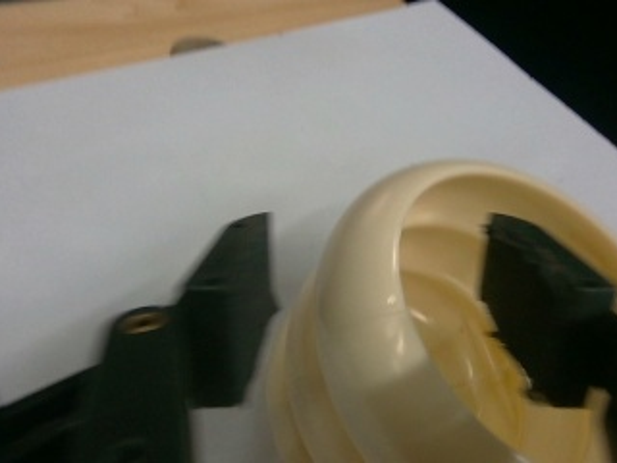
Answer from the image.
Q: Check whether the distance from the camera to the cup wall at pixel (355, 319) exceeds 0.15 metres.
[a] No [b] Yes
A: a
Q: camera to the spot at (70, 188) distance pls
[a] 0.10 metres [b] 0.65 metres [c] 0.19 metres [d] 0.35 metres
A: c
Q: What's the z-distance of the spot at (538, 330) from the camera?
[a] 0.08 metres [b] 0.02 metres [c] 0.16 metres [d] 0.04 metres
A: a
Q: Identify whichever of the spot at (303, 215) and the spot at (349, 359) lies farther from the camera.
[a] the spot at (303, 215) [b] the spot at (349, 359)
A: a
Q: depth from camera for the spot at (122, 209)
[a] 0.19 metres [b] 0.32 metres
A: a
Q: I want to know how far the spot at (292, 60) is from the camera.
[a] 0.14 metres [b] 0.29 metres [c] 1.17 metres [d] 0.58 metres
A: b
